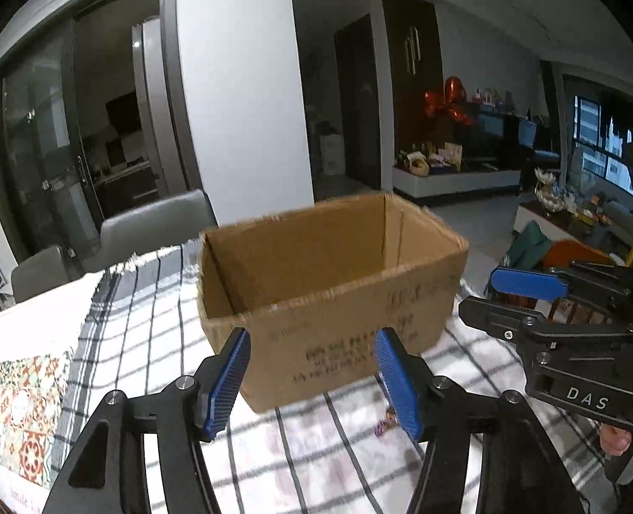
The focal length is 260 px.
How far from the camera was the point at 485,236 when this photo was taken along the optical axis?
6.248 ft

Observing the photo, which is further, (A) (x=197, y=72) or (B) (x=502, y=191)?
(B) (x=502, y=191)

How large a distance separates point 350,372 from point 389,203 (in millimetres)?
208

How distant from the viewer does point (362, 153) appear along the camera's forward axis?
9.878 feet

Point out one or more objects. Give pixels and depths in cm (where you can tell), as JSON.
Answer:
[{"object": "checked cloth", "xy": [138, 317], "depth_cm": 38.0}, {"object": "patterned mat", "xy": [16, 406]}, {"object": "open cardboard box", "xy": [337, 292], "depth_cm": 17.4}]

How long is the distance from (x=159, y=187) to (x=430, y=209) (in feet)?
7.76

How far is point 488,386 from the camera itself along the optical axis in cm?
22.8

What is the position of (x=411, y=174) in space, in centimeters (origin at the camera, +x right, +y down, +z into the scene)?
(85.2, -74.3, 215.0)

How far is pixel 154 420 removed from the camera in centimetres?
5.8

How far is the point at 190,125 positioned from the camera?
1.07 meters

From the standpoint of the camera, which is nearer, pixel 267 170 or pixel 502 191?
pixel 267 170

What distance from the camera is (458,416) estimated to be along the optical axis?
0.190 ft

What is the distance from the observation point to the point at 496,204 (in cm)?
247.9

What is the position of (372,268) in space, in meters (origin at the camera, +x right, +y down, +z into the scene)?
(0.082, 0.016, 0.376)

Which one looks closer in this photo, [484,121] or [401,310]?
[401,310]

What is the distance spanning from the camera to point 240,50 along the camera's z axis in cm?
94.5

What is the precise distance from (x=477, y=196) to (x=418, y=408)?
10.466 ft

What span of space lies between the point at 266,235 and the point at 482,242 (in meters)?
2.10
